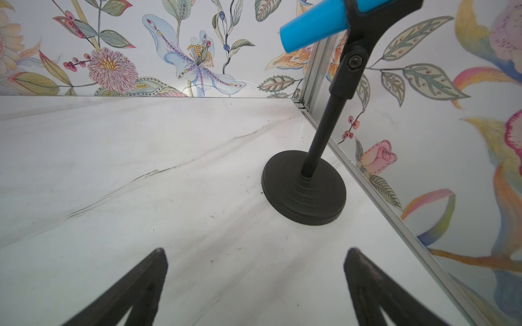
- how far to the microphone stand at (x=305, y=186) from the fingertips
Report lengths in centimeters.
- 15.7 cm
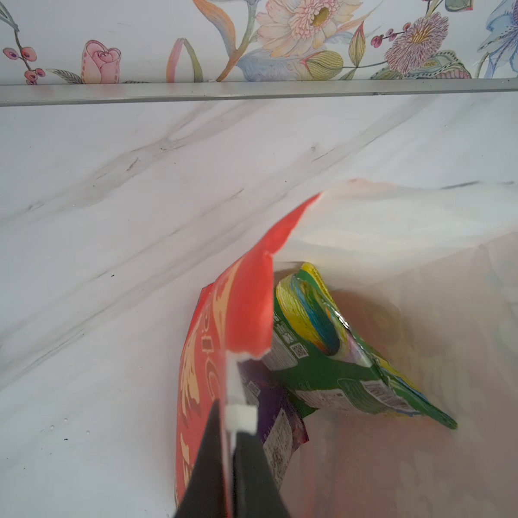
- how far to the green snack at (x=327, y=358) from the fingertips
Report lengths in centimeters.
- 10.3 cm
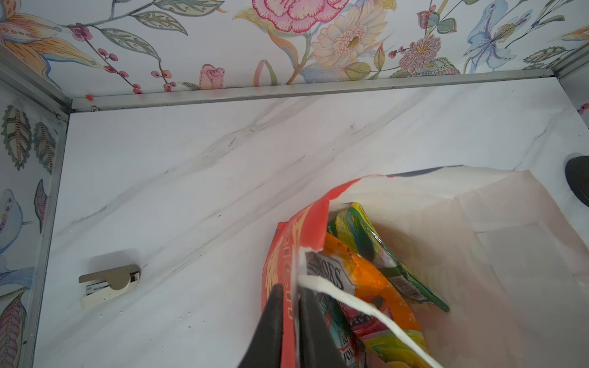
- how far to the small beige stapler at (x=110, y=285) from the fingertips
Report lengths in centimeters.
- 30.3 cm
